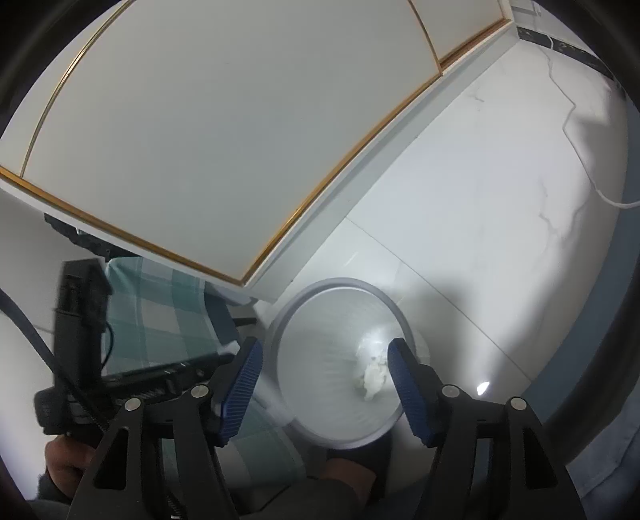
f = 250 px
(1) Say which is nearer to the lens: point (401, 123) or point (208, 189).
Solution: point (208, 189)
(2) So how far is point (401, 123) from point (203, 128)? Measure in cm. A rough figure will do.
Solution: 46 centimetres
(3) How far from the camera would you say point (381, 91) is? Measure in cm. A rough figure will do.
Solution: 41 centimetres
(4) Between point (381, 91) and point (323, 190), how far is it? Measure in cm. A rough figure will do.
Solution: 27 centimetres
(5) please estimate depth for point (525, 243)
Measure in cm. A rough figure will do.
Solution: 36 centimetres
(6) Find the distance between point (323, 190) and the camera. Measure in cm. A rough figure will do.
Solution: 51 centimetres
(7) Point (289, 185) or point (203, 128): which one is nearer the camera?
Solution: point (203, 128)
